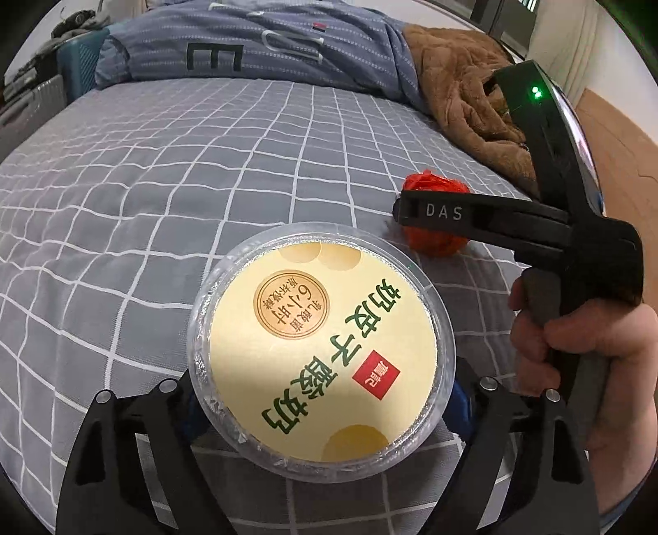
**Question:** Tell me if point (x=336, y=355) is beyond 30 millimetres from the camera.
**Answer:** Yes.

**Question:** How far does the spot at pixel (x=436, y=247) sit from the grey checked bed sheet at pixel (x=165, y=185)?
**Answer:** 228 millimetres.

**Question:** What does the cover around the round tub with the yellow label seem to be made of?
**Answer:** Clear plastic

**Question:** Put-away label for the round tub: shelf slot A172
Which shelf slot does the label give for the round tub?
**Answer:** The label gives shelf slot A172.

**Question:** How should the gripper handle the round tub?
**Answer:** Hold it gently around its sides and keep it level so the clear plastic isn't crushed.

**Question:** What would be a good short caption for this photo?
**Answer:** A gripper reaching for a round tub on a bed

